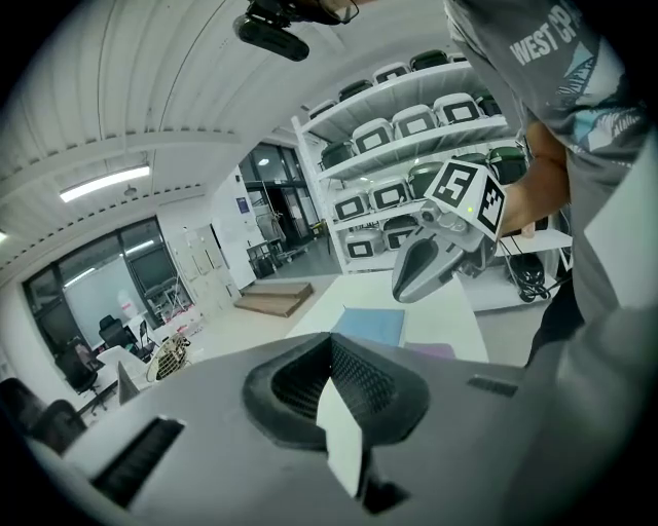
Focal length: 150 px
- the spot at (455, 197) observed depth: 0.5 ft.
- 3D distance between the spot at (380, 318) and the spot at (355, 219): 3.0 ft.
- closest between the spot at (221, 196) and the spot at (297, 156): The spot at (221, 196).
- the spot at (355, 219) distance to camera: 4.0 ft.
